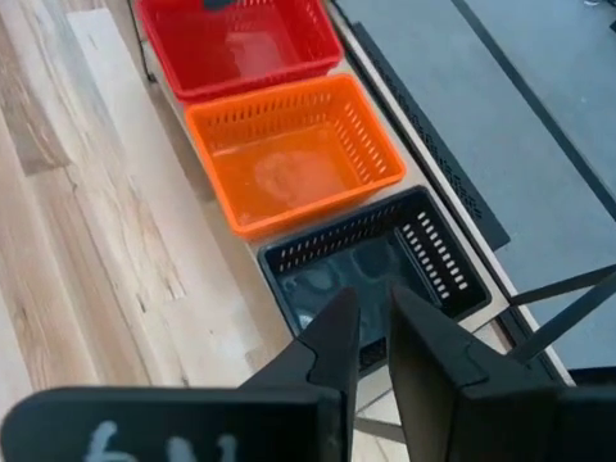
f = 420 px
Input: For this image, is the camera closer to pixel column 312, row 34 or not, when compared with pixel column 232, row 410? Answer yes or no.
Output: no
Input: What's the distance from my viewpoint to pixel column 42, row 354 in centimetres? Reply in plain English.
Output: Estimated at 34.6 cm.
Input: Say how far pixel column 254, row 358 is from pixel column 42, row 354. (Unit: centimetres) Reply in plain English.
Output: About 17.0 cm.
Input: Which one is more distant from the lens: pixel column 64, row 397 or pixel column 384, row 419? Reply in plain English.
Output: Pixel column 384, row 419 lies farther out.
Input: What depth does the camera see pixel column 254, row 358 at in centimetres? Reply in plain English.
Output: Somewhere near 37.5 cm.
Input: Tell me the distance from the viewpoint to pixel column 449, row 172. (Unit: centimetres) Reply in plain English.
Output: It's about 83.9 cm away.
